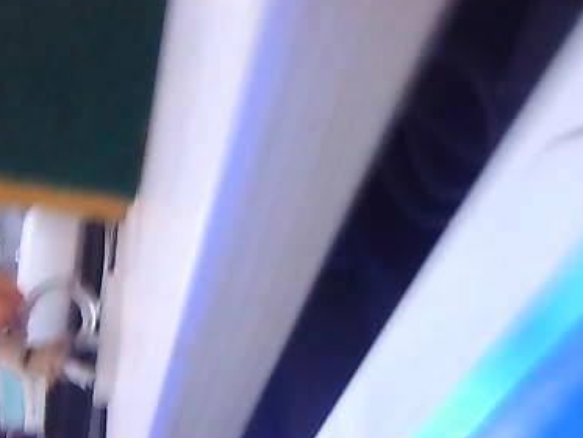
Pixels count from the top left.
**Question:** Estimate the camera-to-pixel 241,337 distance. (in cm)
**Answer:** About 14.7 centimeters.

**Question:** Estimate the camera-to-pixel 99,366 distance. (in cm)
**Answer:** About 38.0 centimeters.

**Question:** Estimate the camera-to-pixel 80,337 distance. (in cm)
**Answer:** About 38.1 centimeters.

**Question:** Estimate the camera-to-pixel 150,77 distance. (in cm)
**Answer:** About 27.6 centimeters.

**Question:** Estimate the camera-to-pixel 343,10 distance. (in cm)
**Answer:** About 9.4 centimeters.

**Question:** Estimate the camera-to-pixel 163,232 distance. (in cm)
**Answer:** About 19.5 centimeters.

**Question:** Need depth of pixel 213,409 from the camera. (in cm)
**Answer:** About 16.8 centimeters.

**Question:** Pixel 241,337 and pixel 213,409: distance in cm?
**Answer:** About 3.1 centimeters.

